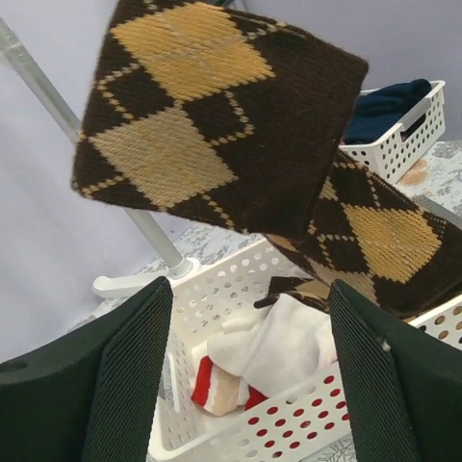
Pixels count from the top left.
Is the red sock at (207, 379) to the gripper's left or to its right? left
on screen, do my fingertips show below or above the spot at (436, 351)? above
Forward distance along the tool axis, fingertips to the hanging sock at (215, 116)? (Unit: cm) approx. 4.3cm
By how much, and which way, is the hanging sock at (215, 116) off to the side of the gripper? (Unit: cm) 1.3cm left
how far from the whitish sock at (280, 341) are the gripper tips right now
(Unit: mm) approx. 239mm
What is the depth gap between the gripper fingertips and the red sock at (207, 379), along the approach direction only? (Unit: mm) approx. 74mm
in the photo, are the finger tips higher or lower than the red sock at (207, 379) higher
